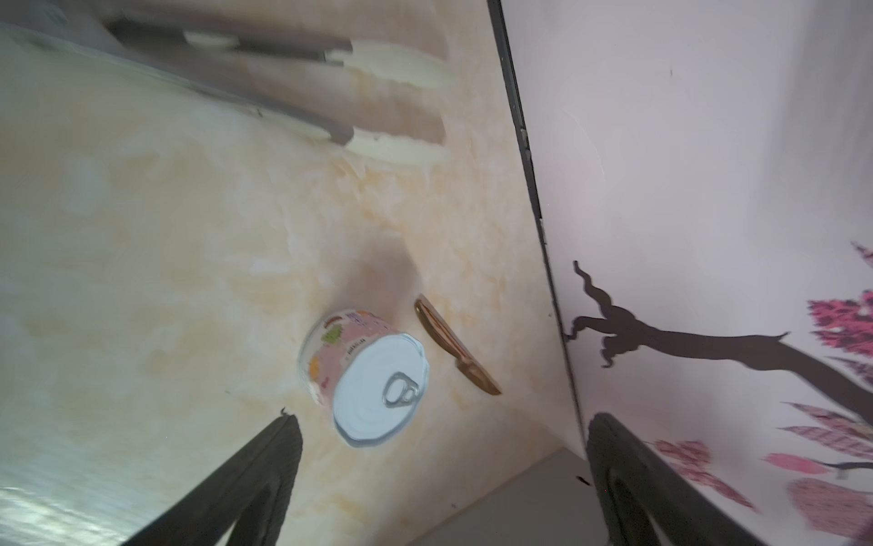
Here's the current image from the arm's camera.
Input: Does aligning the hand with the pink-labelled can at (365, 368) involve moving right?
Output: no
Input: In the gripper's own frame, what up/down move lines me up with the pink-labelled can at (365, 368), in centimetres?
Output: down: 6.0
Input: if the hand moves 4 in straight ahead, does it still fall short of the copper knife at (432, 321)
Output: yes
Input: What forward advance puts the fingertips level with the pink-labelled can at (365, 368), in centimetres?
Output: 8.7
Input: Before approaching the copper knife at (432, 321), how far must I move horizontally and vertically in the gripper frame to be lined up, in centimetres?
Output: left: 0.6, then down: 10.3
